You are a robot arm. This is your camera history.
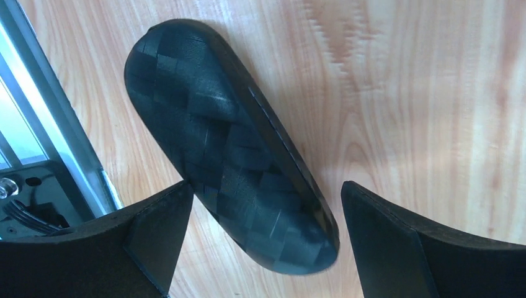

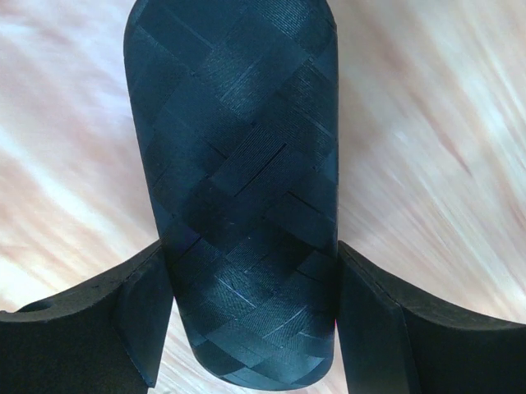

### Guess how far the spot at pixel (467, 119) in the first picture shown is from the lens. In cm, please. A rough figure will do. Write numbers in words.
fifteen centimetres

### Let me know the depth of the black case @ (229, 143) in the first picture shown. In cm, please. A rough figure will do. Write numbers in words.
thirteen centimetres

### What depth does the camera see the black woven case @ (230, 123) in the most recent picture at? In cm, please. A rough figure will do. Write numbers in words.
ten centimetres

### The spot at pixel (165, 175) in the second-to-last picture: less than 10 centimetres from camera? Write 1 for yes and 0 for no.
0

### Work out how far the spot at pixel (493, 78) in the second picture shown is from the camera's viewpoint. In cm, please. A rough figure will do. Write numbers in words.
thirteen centimetres

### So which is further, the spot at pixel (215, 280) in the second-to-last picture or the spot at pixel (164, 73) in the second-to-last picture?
the spot at pixel (215, 280) in the second-to-last picture

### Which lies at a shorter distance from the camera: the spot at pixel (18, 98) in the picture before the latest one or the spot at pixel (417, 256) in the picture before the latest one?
the spot at pixel (417, 256) in the picture before the latest one

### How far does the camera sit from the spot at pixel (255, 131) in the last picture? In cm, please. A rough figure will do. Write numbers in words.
ten centimetres

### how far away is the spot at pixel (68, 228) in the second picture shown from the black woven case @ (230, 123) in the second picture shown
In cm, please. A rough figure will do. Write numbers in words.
ten centimetres

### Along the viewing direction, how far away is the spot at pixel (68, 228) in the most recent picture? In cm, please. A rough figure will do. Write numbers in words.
fifteen centimetres

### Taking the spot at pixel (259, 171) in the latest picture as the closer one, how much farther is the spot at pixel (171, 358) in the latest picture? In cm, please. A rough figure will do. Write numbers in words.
nine centimetres

